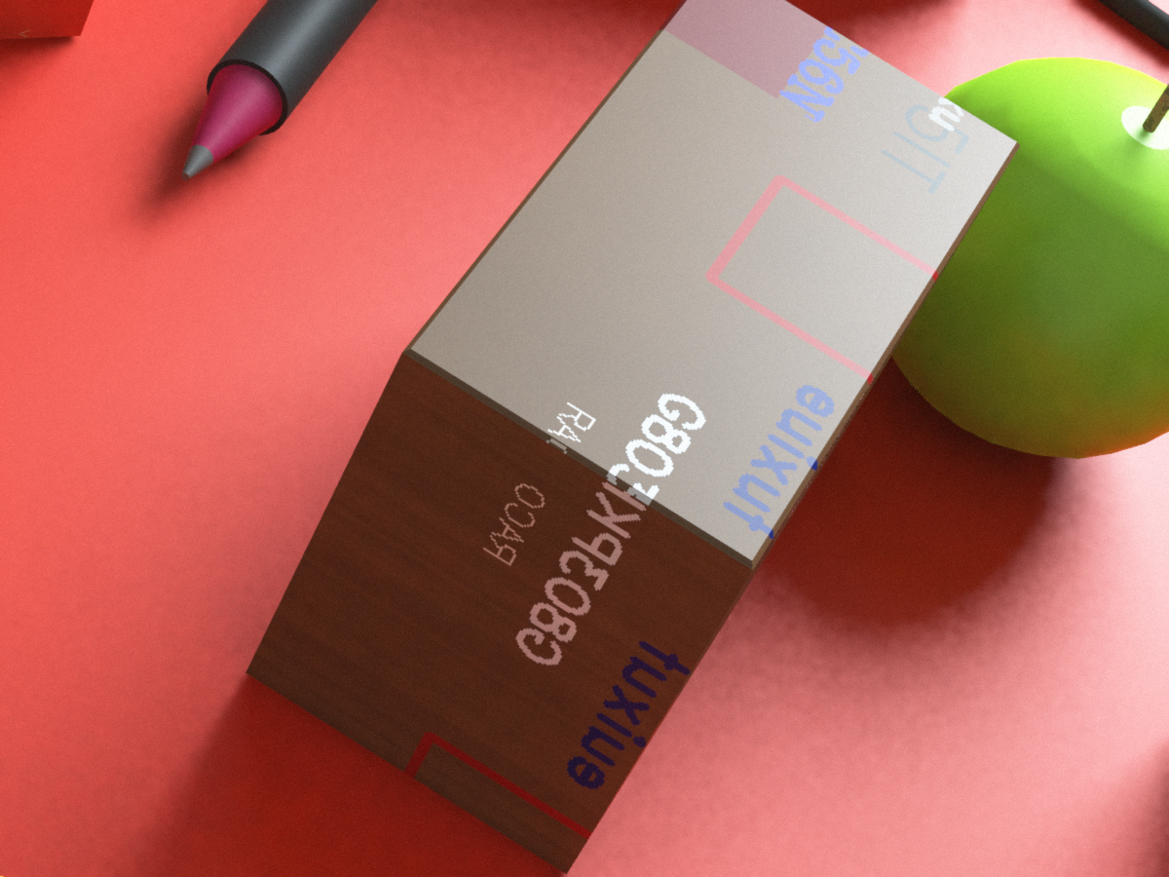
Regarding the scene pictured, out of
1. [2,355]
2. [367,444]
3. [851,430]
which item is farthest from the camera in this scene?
[851,430]

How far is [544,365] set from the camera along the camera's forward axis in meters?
0.587

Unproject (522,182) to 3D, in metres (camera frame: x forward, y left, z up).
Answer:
(0.733, 0.011, 0.047)

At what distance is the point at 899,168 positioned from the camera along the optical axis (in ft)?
2.124

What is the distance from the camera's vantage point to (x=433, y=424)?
23.02 inches

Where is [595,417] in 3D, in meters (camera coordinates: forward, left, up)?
(0.584, -0.002, 0.003)

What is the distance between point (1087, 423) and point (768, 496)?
13.0 centimetres

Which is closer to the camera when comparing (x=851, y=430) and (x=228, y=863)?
(x=228, y=863)

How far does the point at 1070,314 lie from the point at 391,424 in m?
0.150

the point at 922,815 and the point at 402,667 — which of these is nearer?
the point at 402,667

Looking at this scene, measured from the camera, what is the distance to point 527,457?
58.1 cm

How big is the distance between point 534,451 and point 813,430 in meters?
0.046

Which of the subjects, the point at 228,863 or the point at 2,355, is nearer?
the point at 228,863

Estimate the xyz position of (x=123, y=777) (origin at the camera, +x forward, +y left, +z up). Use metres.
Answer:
(0.610, 0.070, -0.051)

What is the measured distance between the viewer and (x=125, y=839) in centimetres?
60.2

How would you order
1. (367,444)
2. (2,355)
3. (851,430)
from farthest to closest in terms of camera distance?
(851,430)
(2,355)
(367,444)

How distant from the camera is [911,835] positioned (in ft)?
2.167

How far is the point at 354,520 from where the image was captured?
602 millimetres

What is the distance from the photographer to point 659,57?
644mm

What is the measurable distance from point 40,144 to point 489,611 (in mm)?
144

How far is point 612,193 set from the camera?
618 millimetres

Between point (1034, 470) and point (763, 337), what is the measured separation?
0.136 meters

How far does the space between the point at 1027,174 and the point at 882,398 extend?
0.059m
